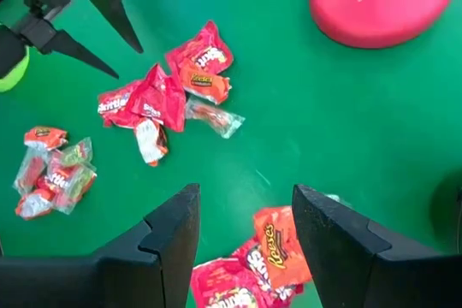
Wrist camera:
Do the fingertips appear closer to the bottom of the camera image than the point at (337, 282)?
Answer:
no
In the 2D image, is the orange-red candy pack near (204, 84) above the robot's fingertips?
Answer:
yes
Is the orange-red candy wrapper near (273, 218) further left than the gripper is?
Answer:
no
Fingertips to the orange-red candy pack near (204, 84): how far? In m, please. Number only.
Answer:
0.255
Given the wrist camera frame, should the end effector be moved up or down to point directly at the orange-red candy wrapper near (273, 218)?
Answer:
down
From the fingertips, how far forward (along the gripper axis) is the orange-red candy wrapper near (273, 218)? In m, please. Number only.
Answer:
0.156
